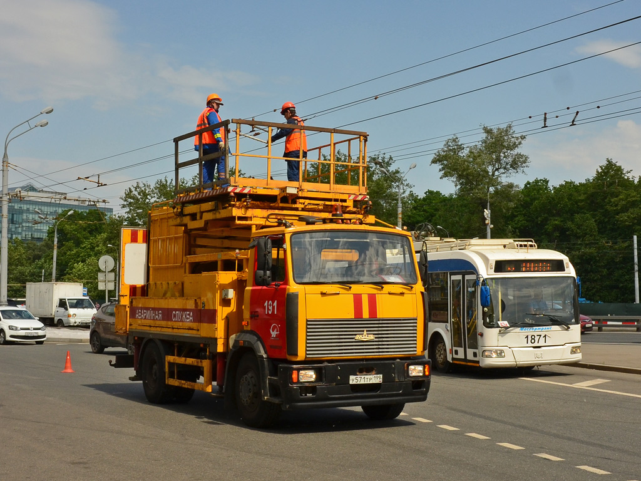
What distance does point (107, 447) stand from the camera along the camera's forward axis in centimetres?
918

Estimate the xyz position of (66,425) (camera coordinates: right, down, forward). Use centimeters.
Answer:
(-340, 247, 1085)

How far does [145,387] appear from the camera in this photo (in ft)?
44.8

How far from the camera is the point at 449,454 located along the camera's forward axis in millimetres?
8727

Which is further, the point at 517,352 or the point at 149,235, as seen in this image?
the point at 517,352

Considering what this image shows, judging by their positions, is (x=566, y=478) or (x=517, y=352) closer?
(x=566, y=478)

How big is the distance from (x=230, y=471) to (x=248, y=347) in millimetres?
2906

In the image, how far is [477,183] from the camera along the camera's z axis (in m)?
67.7

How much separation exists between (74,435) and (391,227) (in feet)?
16.0

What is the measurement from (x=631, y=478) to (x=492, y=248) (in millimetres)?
11042

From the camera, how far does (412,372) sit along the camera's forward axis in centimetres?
1048

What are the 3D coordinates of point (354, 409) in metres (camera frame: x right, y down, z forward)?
(0.53, 2.63, 12.67)

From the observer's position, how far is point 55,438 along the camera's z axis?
980 centimetres

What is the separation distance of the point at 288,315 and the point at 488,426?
3.17m

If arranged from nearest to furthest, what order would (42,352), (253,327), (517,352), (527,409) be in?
(253,327)
(527,409)
(517,352)
(42,352)

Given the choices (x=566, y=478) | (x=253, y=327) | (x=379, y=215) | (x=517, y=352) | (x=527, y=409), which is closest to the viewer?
(x=566, y=478)

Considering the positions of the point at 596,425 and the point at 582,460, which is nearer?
the point at 582,460

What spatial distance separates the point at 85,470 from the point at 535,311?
11904mm

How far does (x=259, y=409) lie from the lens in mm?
10352

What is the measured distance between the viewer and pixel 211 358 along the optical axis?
11.5 m

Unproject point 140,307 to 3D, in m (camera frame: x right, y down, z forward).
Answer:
(-3.11, 1.16, 14.02)

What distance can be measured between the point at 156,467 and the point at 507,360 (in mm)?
10854

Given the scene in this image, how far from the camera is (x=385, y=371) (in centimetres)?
1030
